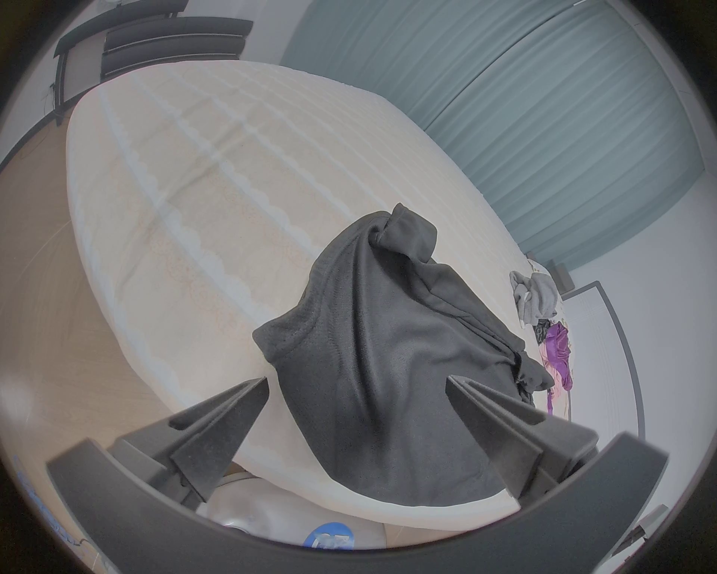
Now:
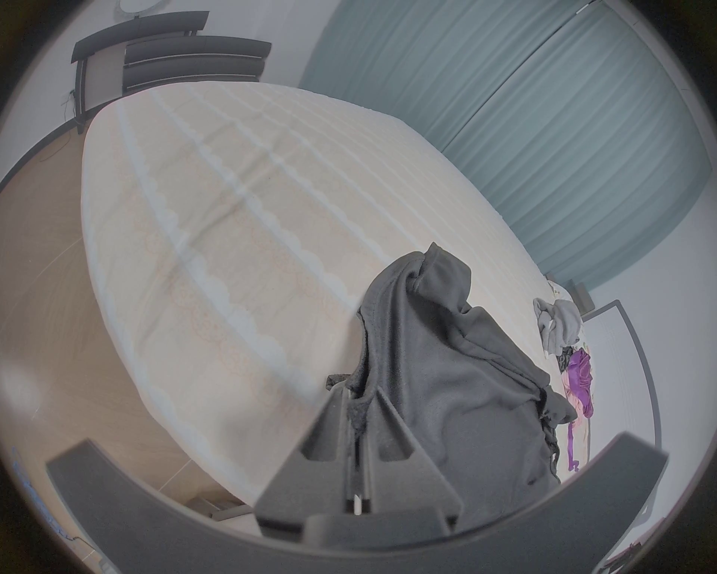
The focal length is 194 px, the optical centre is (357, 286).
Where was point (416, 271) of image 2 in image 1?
[380, 227]
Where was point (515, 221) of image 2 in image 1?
[496, 200]
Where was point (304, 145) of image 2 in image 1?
[278, 117]
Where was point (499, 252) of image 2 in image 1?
[474, 225]
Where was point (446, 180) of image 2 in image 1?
[424, 155]
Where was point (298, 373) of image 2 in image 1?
[262, 310]
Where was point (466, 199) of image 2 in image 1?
[444, 174]
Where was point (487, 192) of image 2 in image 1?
[469, 171]
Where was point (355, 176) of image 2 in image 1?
[327, 145]
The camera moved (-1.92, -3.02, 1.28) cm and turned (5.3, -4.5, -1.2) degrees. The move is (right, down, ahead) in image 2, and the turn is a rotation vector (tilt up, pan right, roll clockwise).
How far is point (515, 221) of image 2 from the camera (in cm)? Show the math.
Match in image 1: (496, 200)
Lens distortion: too large to triangulate
Depth ~ 118.9 cm
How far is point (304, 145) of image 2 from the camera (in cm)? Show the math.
Match in image 1: (278, 117)
Lens distortion: too large to triangulate
Depth ~ 25.8 cm
